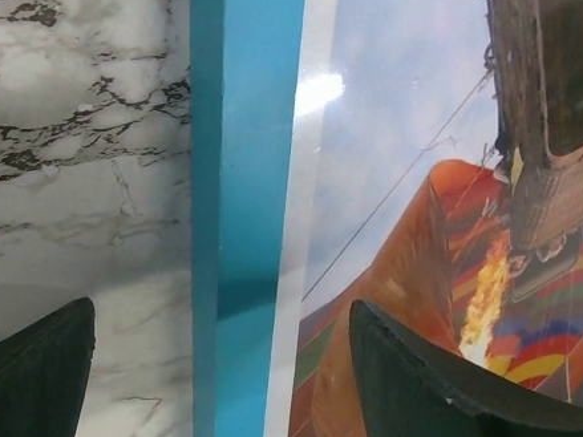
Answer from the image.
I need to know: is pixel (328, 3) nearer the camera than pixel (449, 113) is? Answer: Yes.
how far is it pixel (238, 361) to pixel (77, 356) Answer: Somewhere around 5.1 centimeters.
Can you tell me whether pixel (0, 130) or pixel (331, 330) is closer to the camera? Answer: It's pixel (0, 130).
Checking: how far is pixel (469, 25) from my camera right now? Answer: Close to 15.5 centimeters.
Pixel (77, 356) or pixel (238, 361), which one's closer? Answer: Pixel (77, 356) is closer.
